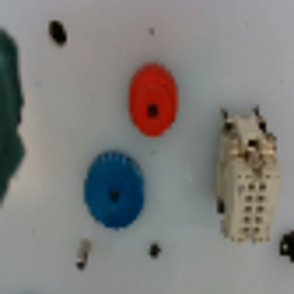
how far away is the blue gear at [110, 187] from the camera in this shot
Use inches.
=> I'd estimate 10.2 in.
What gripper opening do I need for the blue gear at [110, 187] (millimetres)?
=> Looks like 57 mm.
